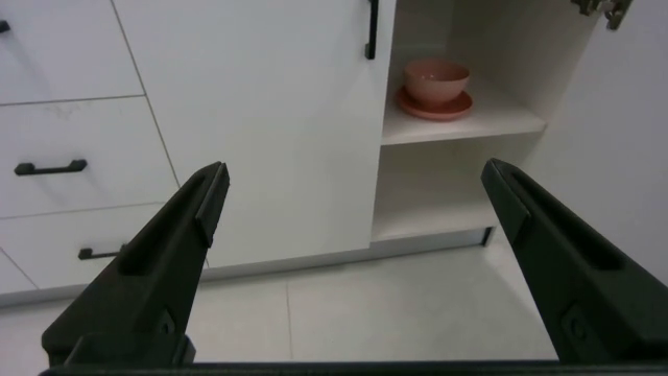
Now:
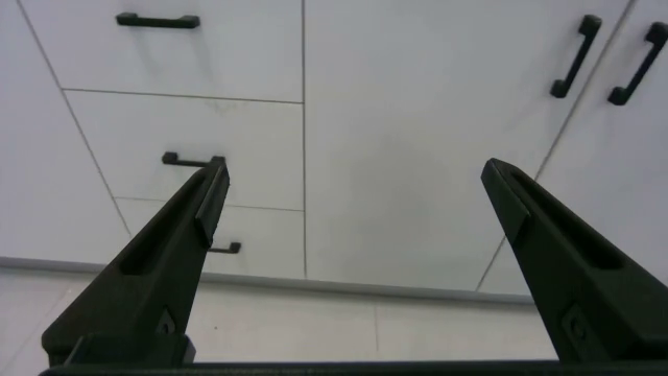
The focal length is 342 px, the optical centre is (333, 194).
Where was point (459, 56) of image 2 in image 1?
[273, 33]
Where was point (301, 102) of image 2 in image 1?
[143, 95]
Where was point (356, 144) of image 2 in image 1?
[208, 128]
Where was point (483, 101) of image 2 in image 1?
[310, 71]
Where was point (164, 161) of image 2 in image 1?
[18, 173]
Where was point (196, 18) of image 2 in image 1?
[5, 22]
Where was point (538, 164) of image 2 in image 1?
[379, 122]
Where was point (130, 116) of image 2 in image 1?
out of view
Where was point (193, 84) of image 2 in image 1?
[25, 90]
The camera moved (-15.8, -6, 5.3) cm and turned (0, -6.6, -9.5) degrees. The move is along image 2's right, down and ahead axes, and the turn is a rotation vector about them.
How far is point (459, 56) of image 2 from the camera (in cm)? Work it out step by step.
Same point in image 1: (273, 33)
Lens distortion: small
Corrected for the turn = (273, 33) rotated by (0, 6.6, 9.5) degrees = (340, 30)
Parallax in x = 340 - 459 = -119 px
Pixels from centre = 340 - 333 = 7 px
Depth = (focal length * move right - pixels from centre * move ahead) / parallax = (342 * (-15.8) - 7 * 5.3) / (-119) = (-5403.6 - 37.1) / (-119) = -5440.7 / (-119) = 45.7 cm
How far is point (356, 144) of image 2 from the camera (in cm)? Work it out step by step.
Same point in image 1: (208, 128)
Lens distortion: small
Corrected for the turn = (208, 128) rotated by (0, 6.6, 9.5) degrees = (263, 114)
Parallax in x = 263 - 356 = -93 px
Pixels from centre = 263 - 333 = -70 px
Depth = (focal length * move right - pixels from centre * move ahead) / parallax = (342 * (-15.8) - (-70) * 5.3) / (-93) = (-5403.6 - (-371)) / (-93) = -5032.6 / (-93) = 54.1 cm
